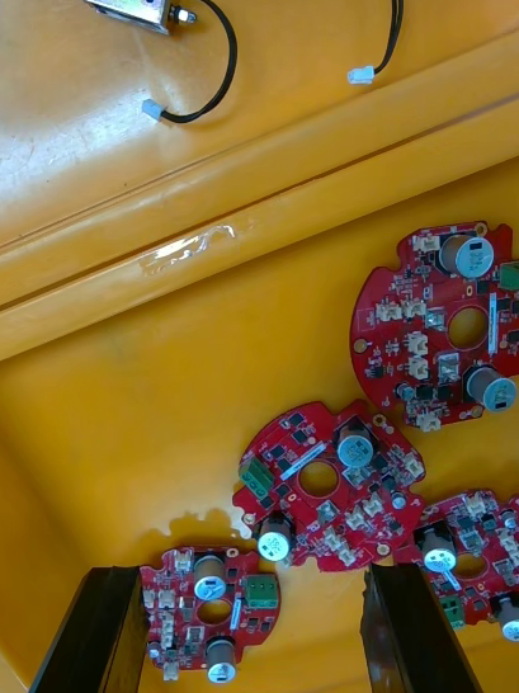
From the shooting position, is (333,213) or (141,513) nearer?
(333,213)

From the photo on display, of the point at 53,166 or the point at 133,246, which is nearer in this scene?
the point at 133,246

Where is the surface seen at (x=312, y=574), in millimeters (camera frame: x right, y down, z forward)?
(30, 126, 275)

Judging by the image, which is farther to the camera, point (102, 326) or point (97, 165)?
point (102, 326)

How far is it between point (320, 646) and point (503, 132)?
0.287m

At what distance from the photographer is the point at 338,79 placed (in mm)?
195

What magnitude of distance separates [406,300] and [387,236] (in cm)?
2.9

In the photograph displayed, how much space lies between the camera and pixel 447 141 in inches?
5.61

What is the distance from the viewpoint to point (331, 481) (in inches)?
9.89

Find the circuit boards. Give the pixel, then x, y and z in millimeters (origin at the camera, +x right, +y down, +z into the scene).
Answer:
(329, 491), at (35, 73, 252)

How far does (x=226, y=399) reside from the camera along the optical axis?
0.788ft

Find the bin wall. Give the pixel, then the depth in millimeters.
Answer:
(194,248), 153 millimeters

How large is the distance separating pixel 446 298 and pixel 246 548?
166mm

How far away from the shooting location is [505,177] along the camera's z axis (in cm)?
20.6

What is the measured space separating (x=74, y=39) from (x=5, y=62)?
0.029 meters

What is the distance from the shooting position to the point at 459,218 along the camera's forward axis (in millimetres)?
212

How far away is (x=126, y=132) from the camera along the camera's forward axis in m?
0.202

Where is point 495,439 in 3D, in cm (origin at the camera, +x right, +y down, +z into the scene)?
(11.7, 4.6, 24.7)

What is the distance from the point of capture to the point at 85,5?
187 millimetres
